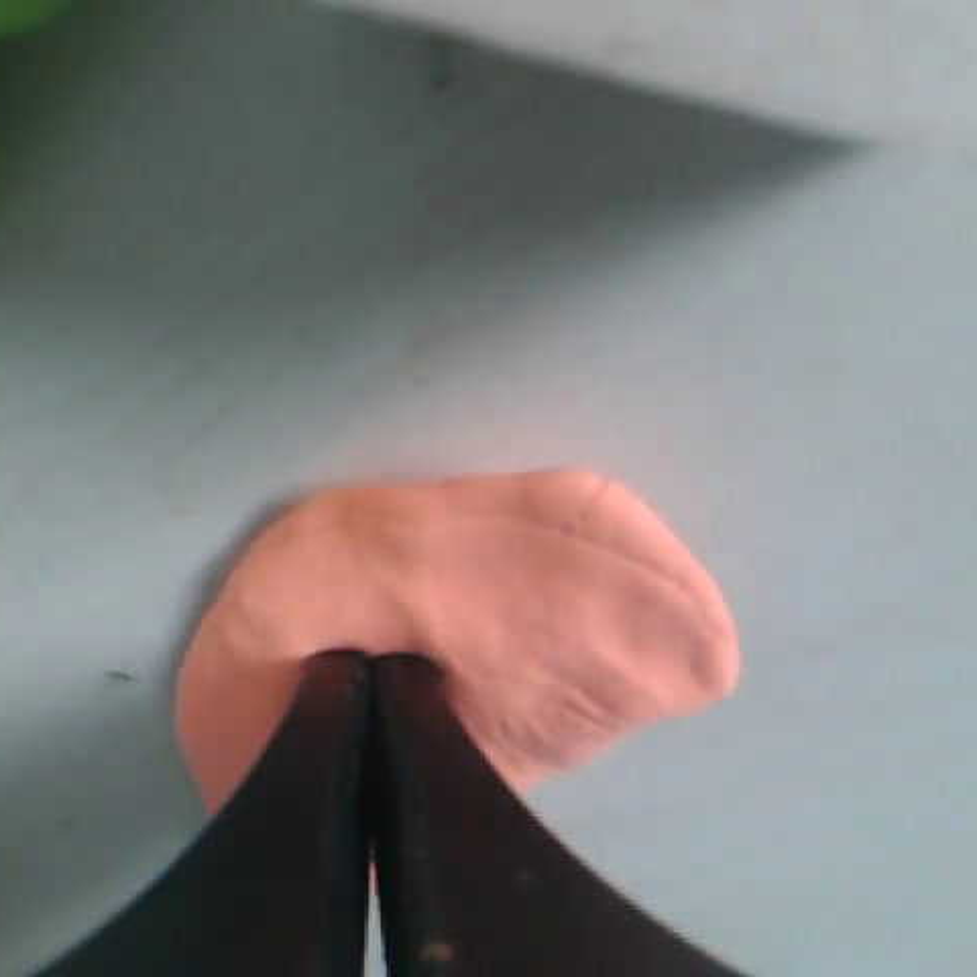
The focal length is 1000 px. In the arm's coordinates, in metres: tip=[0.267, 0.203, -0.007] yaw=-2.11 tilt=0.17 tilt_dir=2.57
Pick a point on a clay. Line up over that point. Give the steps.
Clay: pixel (575, 629)
Where the gripper would land: (373, 667)
Gap right in the image: about 0.022 m
Gap up in the image: about 0.017 m
Image right, in the arm's axes = (cos(yaw), sin(yaw)) = (cos(-2.11), sin(-2.11)) = (-0.513, -0.858)
Image up, in the arm's axes = (-sin(yaw), cos(yaw)) = (0.858, -0.513)
Move = gap right * image right + gap up * image up = 0.022 * (-0.513, -0.858) + 0.017 * (0.858, -0.513) = (0.003, -0.028) m
Goal = tip + move = (0.267, 0.203) + (0.003, -0.028) = (0.270, 0.175) m
Length of the move = sqrt(0.003^2 + (-0.028)^2) = 0.028 m
Already lined up (within 0.02 m)? 0.028 >= 0.02, so no
